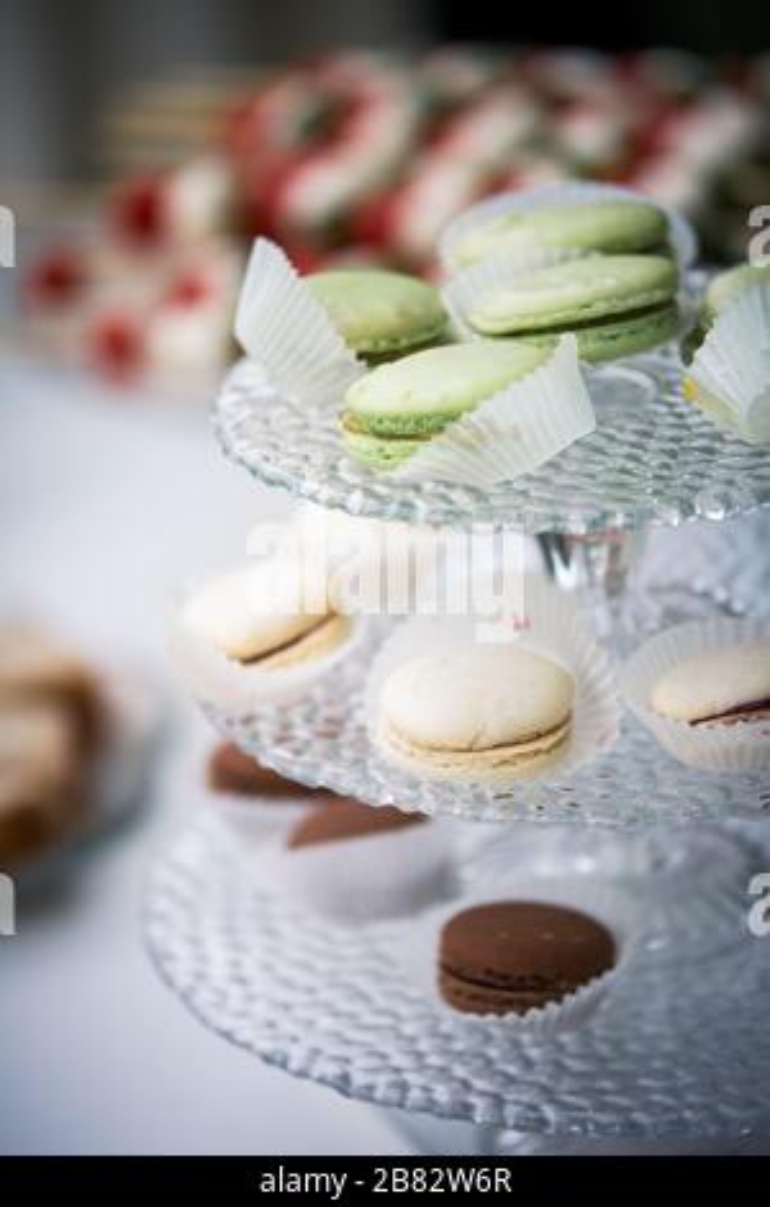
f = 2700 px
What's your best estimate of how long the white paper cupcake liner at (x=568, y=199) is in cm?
5.6cm
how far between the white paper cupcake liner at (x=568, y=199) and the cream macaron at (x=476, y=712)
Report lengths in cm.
14.4cm
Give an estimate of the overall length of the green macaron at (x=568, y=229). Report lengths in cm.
4.8cm
